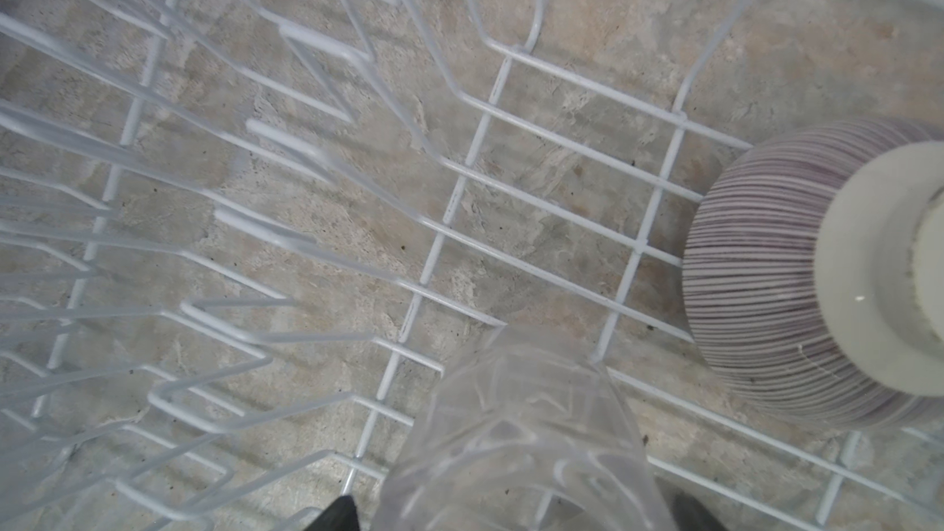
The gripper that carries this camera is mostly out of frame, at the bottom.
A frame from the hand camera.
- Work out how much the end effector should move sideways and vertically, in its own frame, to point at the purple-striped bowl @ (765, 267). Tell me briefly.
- You'd move 83 mm to the right and 41 mm up.
